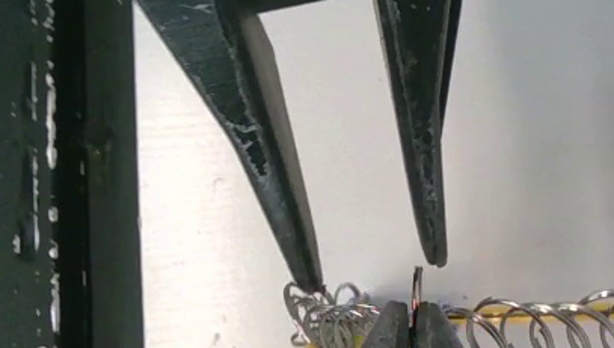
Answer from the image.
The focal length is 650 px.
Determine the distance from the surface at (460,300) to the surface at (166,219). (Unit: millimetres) Straight line: 146 mm.
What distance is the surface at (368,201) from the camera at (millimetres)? The camera is 309 mm from the surface at (368,201).
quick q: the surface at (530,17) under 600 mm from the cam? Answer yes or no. Yes
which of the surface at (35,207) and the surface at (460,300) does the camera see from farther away The surface at (35,207) is more distant.
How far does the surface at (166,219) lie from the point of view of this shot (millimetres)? Somewhere near 327 mm.
